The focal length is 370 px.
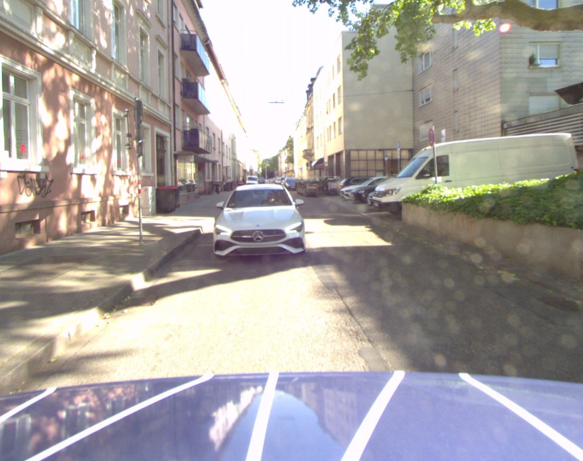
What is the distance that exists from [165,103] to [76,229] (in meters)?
9.52

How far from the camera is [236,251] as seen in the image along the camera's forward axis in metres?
6.73

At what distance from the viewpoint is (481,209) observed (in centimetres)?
782

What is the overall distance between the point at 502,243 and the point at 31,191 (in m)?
9.24

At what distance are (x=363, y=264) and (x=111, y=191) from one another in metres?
8.16

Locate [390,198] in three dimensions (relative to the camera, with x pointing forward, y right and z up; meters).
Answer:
(12.74, 3.34, 1.12)

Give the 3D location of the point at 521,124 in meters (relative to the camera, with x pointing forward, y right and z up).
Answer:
(18.61, 11.44, 5.35)

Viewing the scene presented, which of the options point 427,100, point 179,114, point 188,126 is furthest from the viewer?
point 427,100

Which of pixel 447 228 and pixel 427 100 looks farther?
pixel 427 100

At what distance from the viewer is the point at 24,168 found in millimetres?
7310

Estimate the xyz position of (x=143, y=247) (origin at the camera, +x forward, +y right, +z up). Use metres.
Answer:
(8.33, -3.38, -0.37)

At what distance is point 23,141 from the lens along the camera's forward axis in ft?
23.8

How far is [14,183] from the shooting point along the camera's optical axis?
679 cm

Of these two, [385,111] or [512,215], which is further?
[385,111]

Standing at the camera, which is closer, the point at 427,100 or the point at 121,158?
the point at 121,158

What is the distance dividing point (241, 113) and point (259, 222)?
67.5 metres

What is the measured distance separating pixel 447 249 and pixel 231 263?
479 centimetres

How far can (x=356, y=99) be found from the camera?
101ft

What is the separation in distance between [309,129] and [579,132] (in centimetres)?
4091

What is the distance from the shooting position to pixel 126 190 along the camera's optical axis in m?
12.3

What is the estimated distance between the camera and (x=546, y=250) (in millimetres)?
5997

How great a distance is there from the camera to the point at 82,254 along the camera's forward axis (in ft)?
24.5

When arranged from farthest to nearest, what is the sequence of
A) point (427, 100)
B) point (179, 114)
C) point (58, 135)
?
point (427, 100), point (179, 114), point (58, 135)
